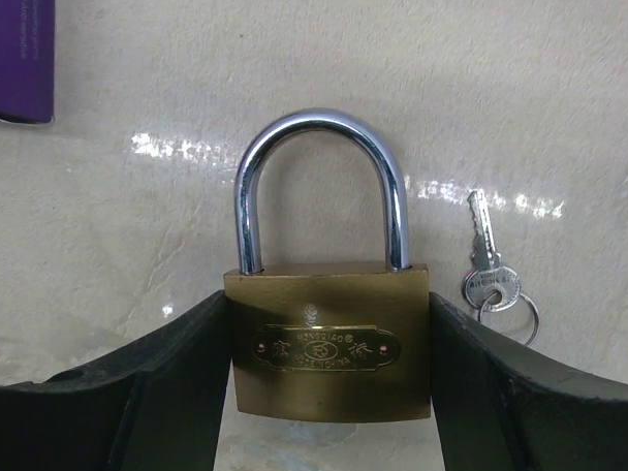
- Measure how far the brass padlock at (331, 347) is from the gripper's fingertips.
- 2.4 cm
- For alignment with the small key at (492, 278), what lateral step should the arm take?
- right: 6.0 cm
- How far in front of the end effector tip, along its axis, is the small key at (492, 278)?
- 0.7 cm
